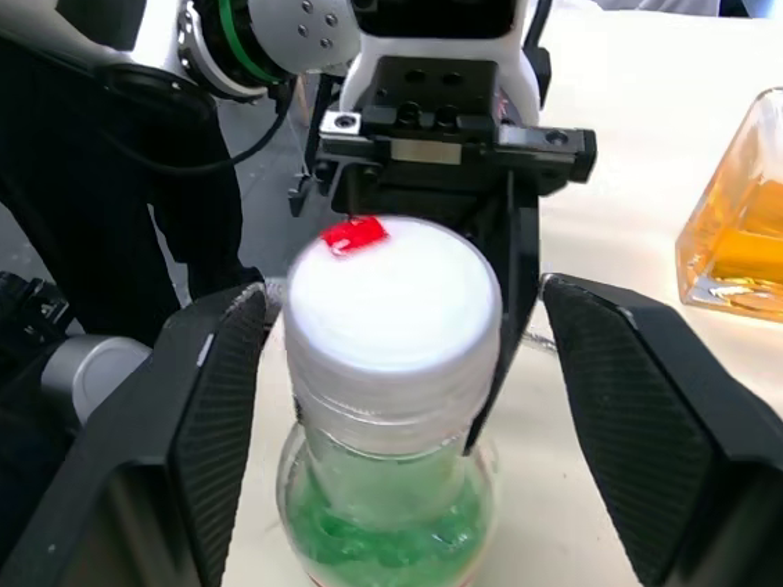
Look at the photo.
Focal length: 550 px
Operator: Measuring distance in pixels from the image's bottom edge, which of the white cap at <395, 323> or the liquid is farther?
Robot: the white cap
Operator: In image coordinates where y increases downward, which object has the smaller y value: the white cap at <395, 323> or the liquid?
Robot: the white cap
